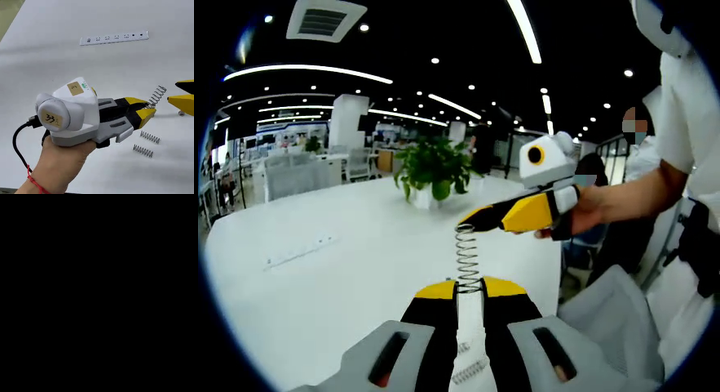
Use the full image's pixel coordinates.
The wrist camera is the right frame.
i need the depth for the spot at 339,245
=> around 0.379 metres
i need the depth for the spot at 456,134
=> around 5.478 metres
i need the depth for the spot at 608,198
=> around 0.194 metres
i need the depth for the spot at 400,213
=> around 0.664 metres
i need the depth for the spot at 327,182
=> around 0.810 metres
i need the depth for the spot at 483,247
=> around 0.506 metres
